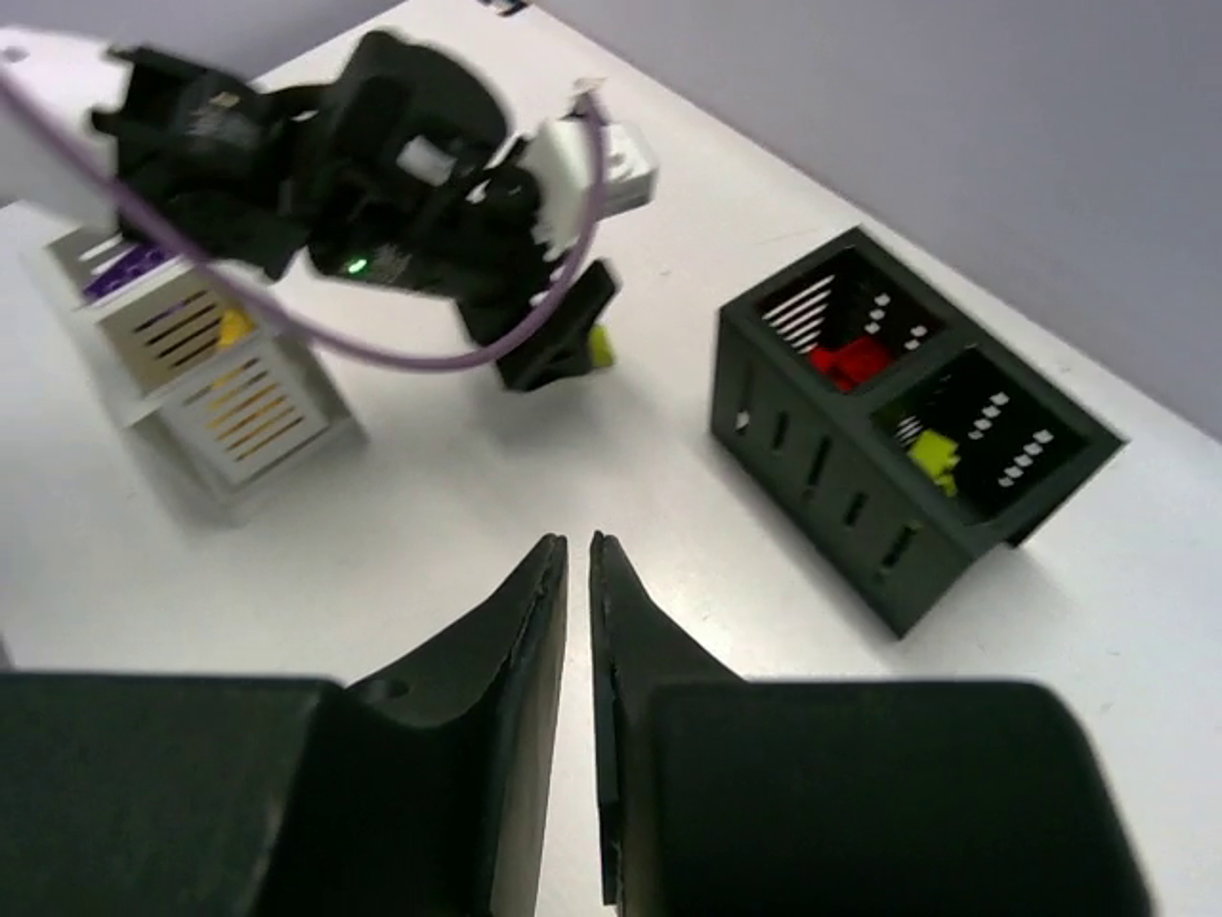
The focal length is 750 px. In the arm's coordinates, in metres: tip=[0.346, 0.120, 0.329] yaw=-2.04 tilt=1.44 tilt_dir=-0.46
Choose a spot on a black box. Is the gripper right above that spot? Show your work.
Black box: pixel (825, 438)
Where the gripper would land: (629, 795)
Gap right in the image ≈ 0.109 m
Gap up in the image ≈ 0.159 m
Image right, in the arm's axes = (cos(yaw), sin(yaw)) = (cos(-2.04), sin(-2.04)) = (-0.452, -0.892)
Image up, in the arm's axes = (-sin(yaw), cos(yaw)) = (0.892, -0.452)
Move = gap right × image right + gap up × image up = 0.109 × (-0.452, -0.892) + 0.159 × (0.892, -0.452) = (0.093, -0.169) m
Target = tip + move = (0.346, 0.120) + (0.093, -0.169) = (0.439, -0.049) m
Length of the move = √(0.093² + (-0.169)²) = 0.193 m
Lined up (within 0.02 m)? 0.193 ≥ 0.02, so no
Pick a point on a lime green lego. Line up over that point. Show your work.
Lime green lego: pixel (936, 449)
Where the gripper would land: (629, 795)
Gap right in the image ≈ 0.177 m
Gap up in the image ≈ 0.167 m
Image right, in the arm's axes = (cos(yaw), sin(yaw)) = (cos(-2.04), sin(-2.04)) = (-0.452, -0.892)
Image up, in the arm's axes = (-sin(yaw), cos(yaw)) = (0.892, -0.452)
Move = gap right × image right + gap up × image up = 0.177 × (-0.452, -0.892) + 0.167 × (0.892, -0.452) = (0.069, -0.233) m
Target = tip + move = (0.346, 0.120) + (0.069, -0.233) = (0.415, -0.113) m
Length of the move = √(0.069² + (-0.233)²) = 0.243 m
Lined up to begin with (within 0.02 m)? 0.243 ≥ 0.02, so no
